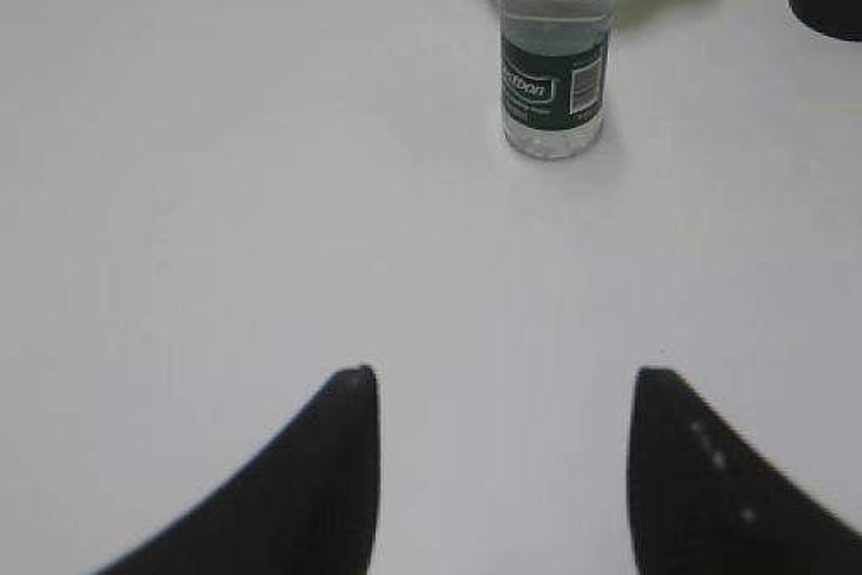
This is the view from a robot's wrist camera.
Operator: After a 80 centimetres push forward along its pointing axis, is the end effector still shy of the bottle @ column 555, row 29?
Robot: Nope
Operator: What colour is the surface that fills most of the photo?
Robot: Light grey or white
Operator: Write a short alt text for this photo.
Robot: Gripper fingers facing a labelled water bottle
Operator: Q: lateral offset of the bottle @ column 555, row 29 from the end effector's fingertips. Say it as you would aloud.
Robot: Right by three centimetres
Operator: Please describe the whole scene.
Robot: Two dark gripper fingers reach in from the bottom of the photo over a plain, pale surface. A clear plastic bottle with a dark green label stands near the top, with its upper part cut off by the frame. Something blurry and greenish is behind it, and part of a black object shows in the top right corner.
